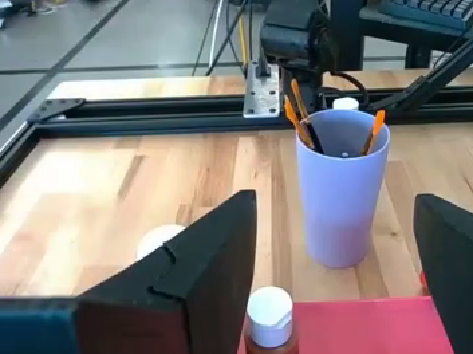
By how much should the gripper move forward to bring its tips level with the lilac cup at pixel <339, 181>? I'd say 21.0 cm.
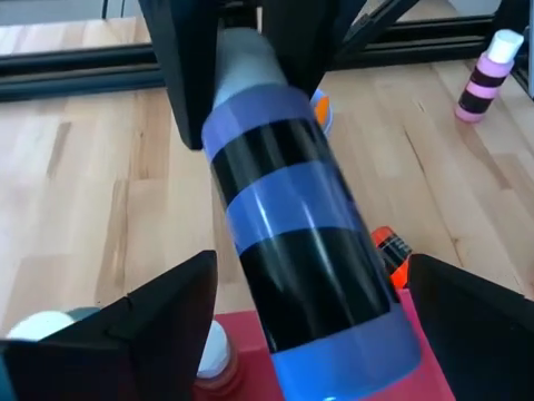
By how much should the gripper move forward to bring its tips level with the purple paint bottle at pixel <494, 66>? I'd say 30.0 cm.
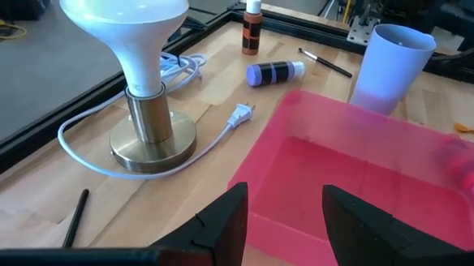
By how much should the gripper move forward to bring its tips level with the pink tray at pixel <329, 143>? I'd say 23.3 cm.
